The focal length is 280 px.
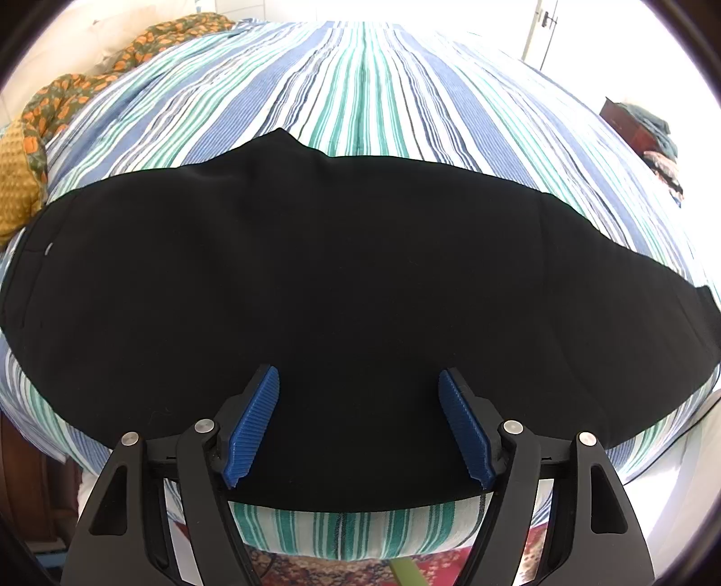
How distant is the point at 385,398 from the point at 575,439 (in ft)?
0.28

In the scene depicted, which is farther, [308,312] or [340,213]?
[340,213]

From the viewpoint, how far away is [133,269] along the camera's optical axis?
0.451 ft

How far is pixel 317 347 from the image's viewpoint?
132mm

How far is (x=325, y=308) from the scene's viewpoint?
0.461 feet

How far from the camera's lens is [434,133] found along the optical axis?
0.878 feet

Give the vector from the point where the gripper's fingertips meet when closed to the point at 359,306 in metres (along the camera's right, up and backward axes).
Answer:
(0.001, 0.031, -0.011)

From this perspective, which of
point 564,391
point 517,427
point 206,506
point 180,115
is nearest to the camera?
point 206,506

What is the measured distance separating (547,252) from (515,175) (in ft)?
0.38

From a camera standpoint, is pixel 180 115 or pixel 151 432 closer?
pixel 151 432

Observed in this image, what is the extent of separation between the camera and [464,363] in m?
0.13

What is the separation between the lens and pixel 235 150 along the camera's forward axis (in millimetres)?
194

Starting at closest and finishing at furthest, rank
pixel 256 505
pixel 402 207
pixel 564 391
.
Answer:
1. pixel 256 505
2. pixel 564 391
3. pixel 402 207

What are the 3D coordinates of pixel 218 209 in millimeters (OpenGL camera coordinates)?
(-93, 59, -160)

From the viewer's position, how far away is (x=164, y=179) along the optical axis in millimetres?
170

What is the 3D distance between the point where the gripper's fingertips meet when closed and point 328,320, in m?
0.03

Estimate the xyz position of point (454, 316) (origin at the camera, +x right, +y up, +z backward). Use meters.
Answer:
(0.051, -0.009, -0.141)

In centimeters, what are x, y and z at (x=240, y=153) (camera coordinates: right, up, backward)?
(-9.7, 11.9, -19.1)

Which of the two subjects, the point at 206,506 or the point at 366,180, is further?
the point at 366,180

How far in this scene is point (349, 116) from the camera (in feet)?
0.91

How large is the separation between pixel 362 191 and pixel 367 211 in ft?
0.06

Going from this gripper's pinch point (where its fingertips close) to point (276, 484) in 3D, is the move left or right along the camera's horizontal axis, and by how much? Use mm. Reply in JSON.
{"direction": "left", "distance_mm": 36}

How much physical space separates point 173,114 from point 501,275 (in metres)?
0.49

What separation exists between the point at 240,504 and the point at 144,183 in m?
0.24

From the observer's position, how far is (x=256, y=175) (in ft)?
0.59

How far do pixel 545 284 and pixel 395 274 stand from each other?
0.342 ft

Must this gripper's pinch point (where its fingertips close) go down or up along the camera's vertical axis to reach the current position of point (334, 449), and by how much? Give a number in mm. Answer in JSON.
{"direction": "down", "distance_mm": 32}
